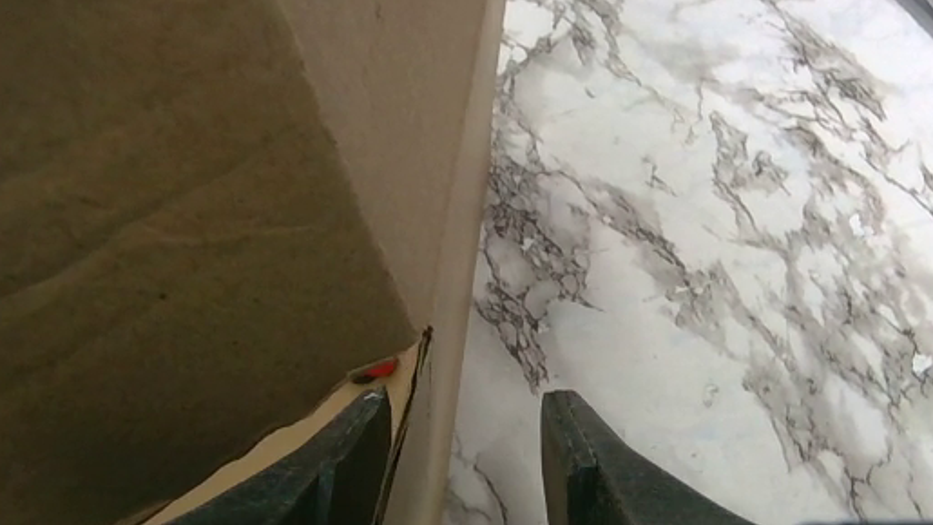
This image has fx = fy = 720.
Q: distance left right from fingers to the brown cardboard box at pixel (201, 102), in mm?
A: left 30 millimeters
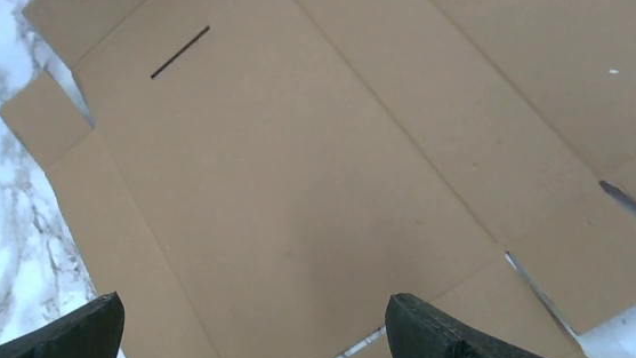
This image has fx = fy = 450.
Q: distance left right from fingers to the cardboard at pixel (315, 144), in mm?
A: right 39 millimeters
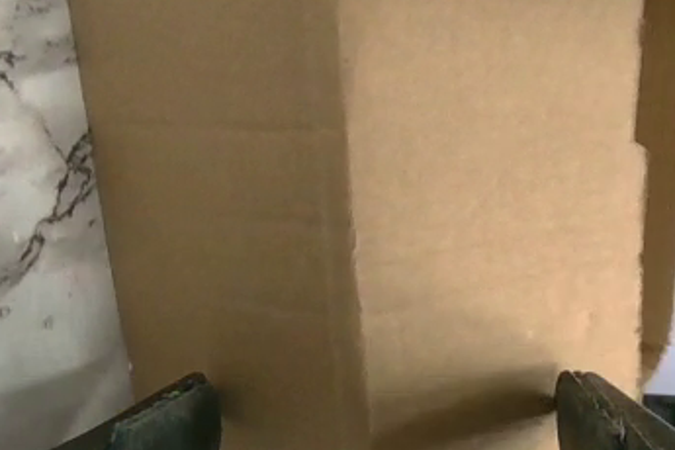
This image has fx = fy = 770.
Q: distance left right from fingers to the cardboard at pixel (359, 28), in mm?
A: left 2 millimeters
